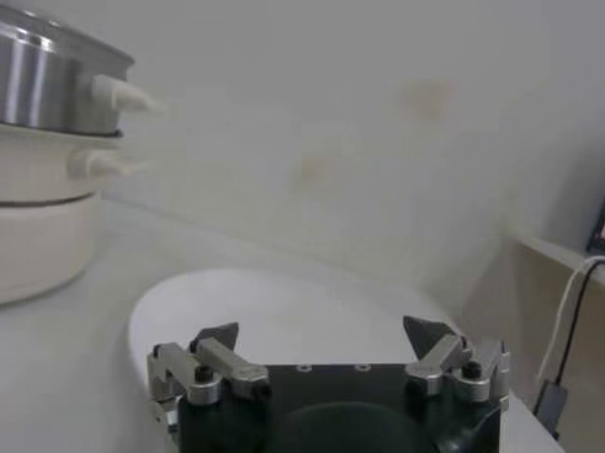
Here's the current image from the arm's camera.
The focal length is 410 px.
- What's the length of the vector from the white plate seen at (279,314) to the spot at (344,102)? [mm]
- The Euclidean distance from the white plate seen at (279,314) to the spot at (344,102) measures 386 mm.
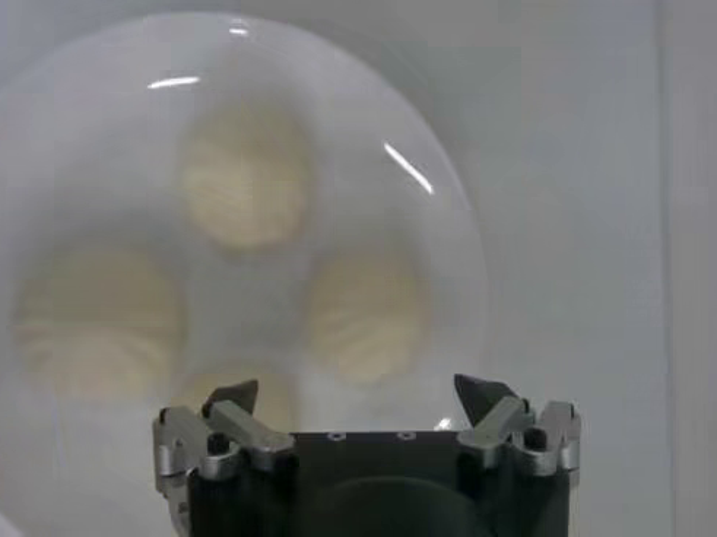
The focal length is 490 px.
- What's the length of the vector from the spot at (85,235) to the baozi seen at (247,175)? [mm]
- The Euclidean distance from the spot at (85,235) to the baozi seen at (247,175) measures 98 mm.
